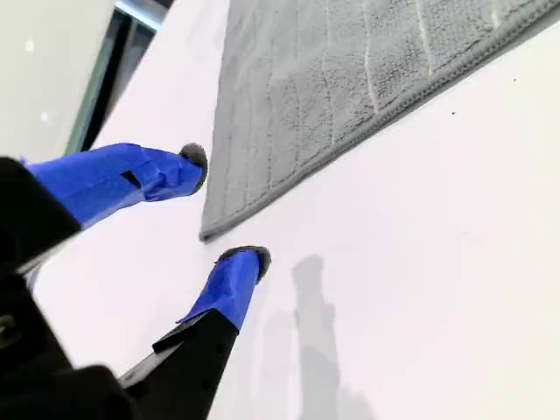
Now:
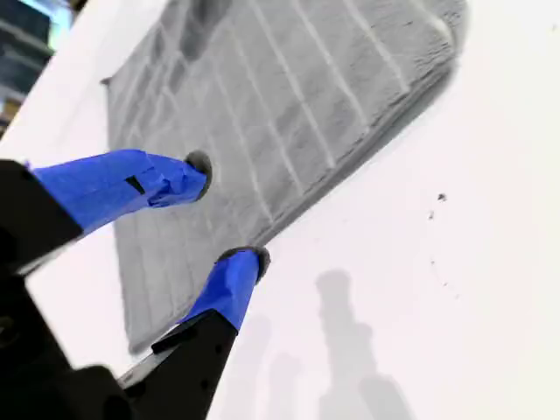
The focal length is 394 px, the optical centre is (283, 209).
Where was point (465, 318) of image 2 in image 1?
out of view
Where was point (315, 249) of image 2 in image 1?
[458, 167]
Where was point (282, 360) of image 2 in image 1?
[363, 315]
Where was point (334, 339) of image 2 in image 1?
[456, 307]
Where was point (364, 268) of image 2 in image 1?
[545, 202]
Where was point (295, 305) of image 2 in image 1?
[403, 244]
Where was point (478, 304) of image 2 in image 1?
out of view
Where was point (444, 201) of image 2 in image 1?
out of view
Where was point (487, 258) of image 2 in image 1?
out of view
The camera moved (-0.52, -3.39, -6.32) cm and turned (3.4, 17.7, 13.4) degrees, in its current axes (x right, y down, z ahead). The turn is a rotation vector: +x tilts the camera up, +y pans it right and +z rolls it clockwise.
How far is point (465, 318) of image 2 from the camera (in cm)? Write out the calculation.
In image 1: out of view, so can't triangulate
Estimated depth ≈ 14.9 cm
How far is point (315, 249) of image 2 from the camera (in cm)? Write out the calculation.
In image 1: (458, 167)
Lens distortion: small
Without the rotation = (458, 167) rotated by (-3.4, -17.7, -13.4) degrees = (316, 170)
Shift in y = 170 - 249 = -79 px
Pixels from centre = 170 - 209 = -39 px
Depth = (focal length × move down - pixels from centre × move ahead) / shift = (394 × (-3.39) - (-39) × (-6.32)) / (-79) = (-1335.66 - 246.48) / (-79) = -1582.14 / (-79) = 20.0 cm
